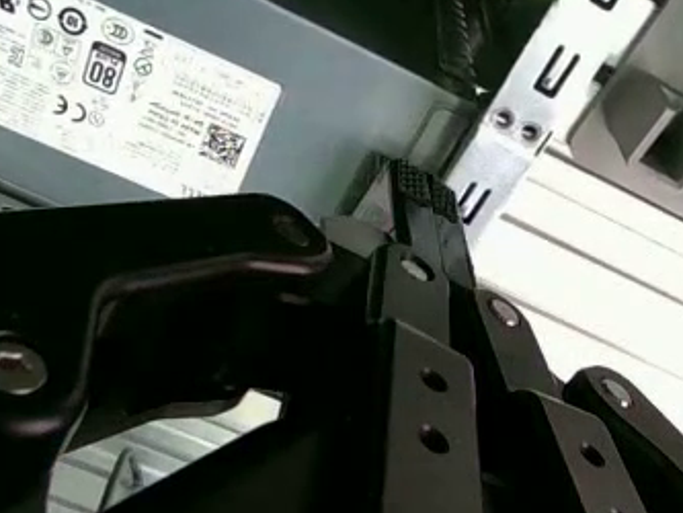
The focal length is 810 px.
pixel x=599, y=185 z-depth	0.382 meters
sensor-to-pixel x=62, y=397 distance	0.072 meters
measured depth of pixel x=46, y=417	0.070 meters
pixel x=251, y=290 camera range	0.108 meters
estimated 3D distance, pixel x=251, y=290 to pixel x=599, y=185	0.308 meters
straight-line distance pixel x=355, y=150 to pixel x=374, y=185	0.049 meters
